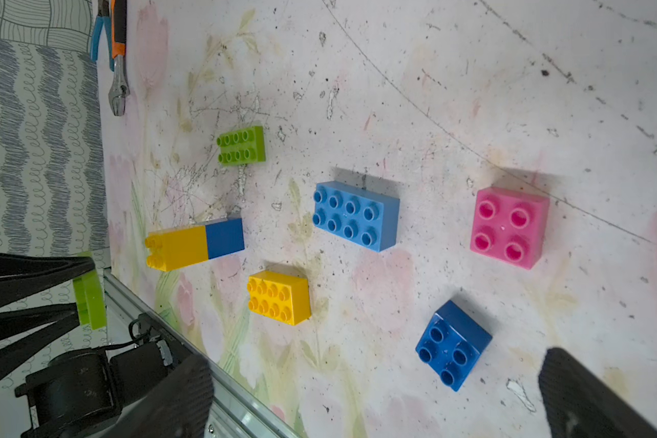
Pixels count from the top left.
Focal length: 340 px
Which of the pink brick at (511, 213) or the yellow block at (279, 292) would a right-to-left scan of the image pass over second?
The yellow block
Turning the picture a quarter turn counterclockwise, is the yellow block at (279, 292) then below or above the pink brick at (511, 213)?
Below
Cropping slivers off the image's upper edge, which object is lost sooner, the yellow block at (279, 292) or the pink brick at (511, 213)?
The pink brick
